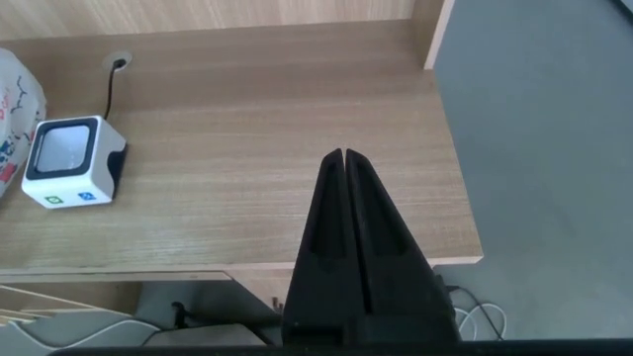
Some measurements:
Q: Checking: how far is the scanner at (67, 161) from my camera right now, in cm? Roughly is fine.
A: 43 centimeters
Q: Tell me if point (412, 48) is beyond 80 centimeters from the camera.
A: nope
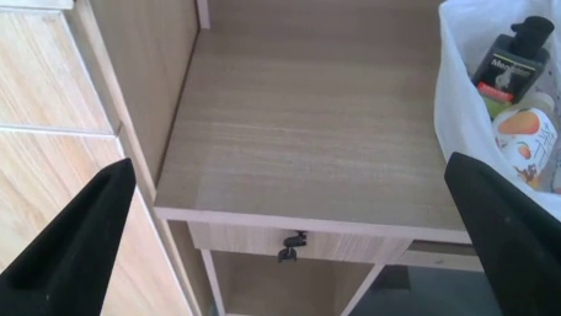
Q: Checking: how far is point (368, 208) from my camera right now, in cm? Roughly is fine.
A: 46 centimeters
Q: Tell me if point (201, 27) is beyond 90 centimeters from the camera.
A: nope
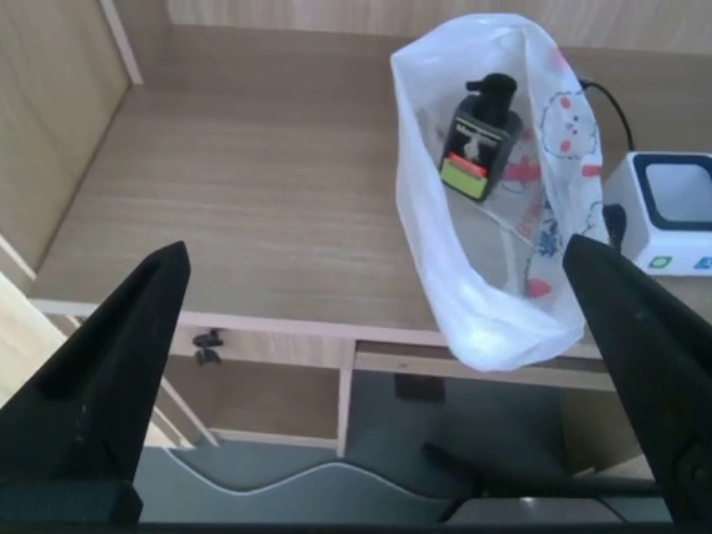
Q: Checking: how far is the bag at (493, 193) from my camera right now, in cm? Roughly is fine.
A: 53 centimeters
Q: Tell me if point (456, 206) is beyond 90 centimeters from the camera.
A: nope
